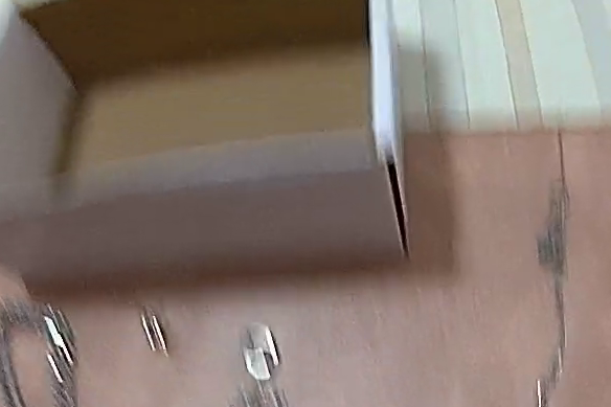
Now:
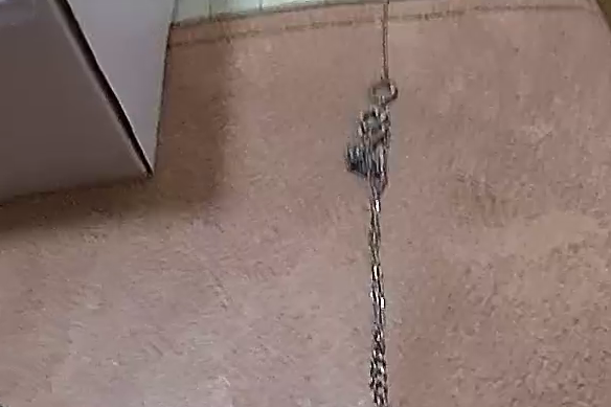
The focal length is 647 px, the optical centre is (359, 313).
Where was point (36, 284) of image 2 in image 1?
[312, 325]
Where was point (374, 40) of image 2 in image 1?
[554, 157]
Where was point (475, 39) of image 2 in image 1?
out of view
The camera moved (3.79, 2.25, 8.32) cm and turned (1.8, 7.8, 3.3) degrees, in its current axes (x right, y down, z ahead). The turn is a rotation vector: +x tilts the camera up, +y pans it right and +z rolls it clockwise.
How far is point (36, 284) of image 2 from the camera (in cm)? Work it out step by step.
In image 1: (312, 325)
Lens distortion: too large to triangulate
Estimated depth ≈ 15.8 cm
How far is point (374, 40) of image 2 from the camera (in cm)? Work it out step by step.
In image 1: (554, 157)
Lens distortion: too large to triangulate
Estimated depth ≈ 18.5 cm
